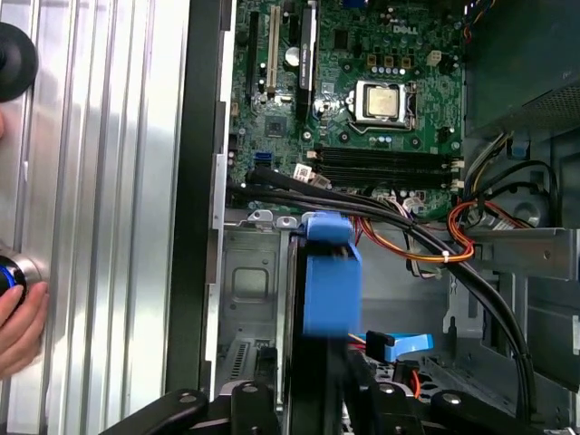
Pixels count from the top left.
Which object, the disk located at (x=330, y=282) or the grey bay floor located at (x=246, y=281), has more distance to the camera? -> The grey bay floor.
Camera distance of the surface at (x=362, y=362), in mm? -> 126 mm.
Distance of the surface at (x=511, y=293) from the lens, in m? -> 0.283 m.
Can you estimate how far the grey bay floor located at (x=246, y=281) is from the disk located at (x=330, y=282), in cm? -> 25.4 cm.
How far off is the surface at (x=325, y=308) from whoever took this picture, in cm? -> 12.4 cm.
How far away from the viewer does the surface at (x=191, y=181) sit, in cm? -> 20.3 cm.
